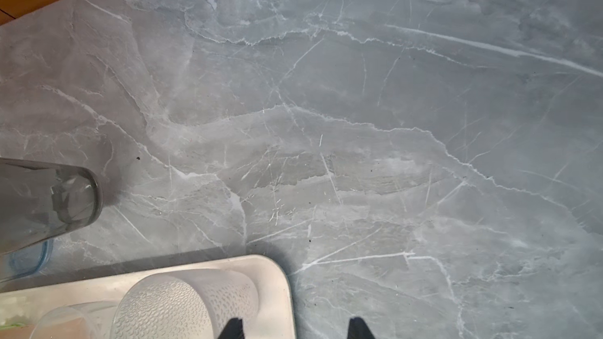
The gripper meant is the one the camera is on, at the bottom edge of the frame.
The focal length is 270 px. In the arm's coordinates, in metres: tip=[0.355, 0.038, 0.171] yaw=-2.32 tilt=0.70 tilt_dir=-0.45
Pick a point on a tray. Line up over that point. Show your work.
Tray: at (19, 306)
Spot straight below the gripper: (341, 271)
Offset right in the picture ≈ -0.377 m
Offset up in the picture ≈ -0.046 m
Picture right, in the arm's axes = (cos(yaw), sin(yaw)) = (cos(-2.32), sin(-2.32)) = (-0.681, -0.732)
Picture up, in the arm's axes = (-sin(yaw), cos(yaw)) = (0.732, -0.681)
Move = offset right * picture right + offset up * picture up = -0.377 * (-0.681, -0.732) + (-0.046) * (0.732, -0.681) = (0.223, 0.307) m
Goal = tip + move = (0.355, 0.038) + (0.223, 0.307) = (0.578, 0.345) m
Length of the move = sqrt(0.223^2 + 0.307^2) = 0.379 m
Lined up already (within 0.02 m)? 0.379 >= 0.02, so no
